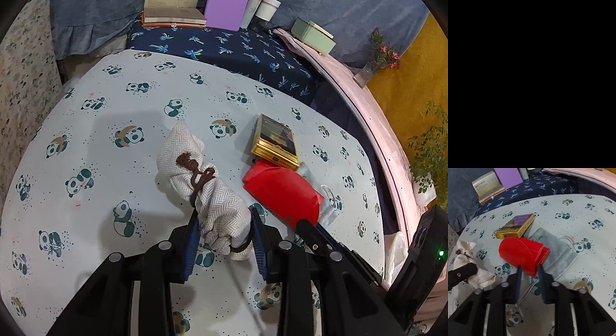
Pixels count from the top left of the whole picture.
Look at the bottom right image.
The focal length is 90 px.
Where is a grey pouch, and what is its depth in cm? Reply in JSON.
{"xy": [556, 254], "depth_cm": 14.1}
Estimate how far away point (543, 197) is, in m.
0.273
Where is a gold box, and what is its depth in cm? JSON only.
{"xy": [516, 226], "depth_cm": 15.9}
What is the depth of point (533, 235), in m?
0.180
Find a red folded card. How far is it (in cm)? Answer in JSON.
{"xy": [521, 252], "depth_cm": 12.4}
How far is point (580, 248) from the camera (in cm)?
13.8
